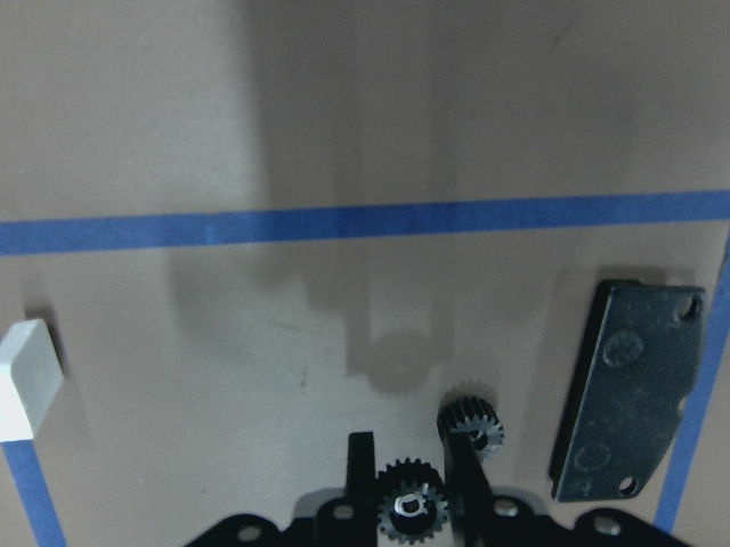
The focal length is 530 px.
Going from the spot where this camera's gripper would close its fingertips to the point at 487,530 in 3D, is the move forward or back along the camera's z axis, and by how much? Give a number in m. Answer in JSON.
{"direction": "back", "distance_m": 0.054}

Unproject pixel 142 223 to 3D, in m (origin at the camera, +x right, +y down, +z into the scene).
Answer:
(-0.065, -0.015, 0.152)

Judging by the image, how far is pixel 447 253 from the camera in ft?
0.55

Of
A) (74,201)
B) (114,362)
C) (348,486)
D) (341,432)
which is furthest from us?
(341,432)

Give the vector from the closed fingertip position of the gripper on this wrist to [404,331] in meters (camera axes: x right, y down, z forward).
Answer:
(0.000, -0.039, 0.015)

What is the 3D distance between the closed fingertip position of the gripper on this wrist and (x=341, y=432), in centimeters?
3.6

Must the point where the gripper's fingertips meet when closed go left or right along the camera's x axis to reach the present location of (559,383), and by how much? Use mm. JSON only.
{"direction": "right", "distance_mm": 57}

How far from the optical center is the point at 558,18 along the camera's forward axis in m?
0.14

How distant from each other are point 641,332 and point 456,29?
0.11m

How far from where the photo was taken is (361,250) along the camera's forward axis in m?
0.16

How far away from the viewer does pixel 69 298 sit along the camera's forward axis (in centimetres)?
15.8

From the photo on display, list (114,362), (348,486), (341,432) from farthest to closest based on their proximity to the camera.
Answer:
(341,432) → (114,362) → (348,486)

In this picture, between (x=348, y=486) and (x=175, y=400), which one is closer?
(x=348, y=486)

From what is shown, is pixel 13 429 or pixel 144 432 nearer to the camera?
pixel 13 429

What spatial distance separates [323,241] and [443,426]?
80 mm

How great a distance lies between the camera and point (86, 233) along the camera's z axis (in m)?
0.15

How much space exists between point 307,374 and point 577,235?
99 millimetres

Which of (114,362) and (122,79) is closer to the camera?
(122,79)

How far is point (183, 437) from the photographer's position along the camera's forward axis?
18.1 cm

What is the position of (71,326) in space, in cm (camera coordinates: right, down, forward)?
(-9.1, 1.6, 16.1)

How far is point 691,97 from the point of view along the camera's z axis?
0.511 feet

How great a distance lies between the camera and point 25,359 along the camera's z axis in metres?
0.14

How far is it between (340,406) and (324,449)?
0.063ft

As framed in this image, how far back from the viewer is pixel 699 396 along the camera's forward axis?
7.90 inches

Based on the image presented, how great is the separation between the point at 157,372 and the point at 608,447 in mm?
159

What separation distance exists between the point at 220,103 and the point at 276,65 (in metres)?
0.02

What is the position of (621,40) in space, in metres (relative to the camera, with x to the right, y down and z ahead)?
(0.071, -0.066, 0.147)
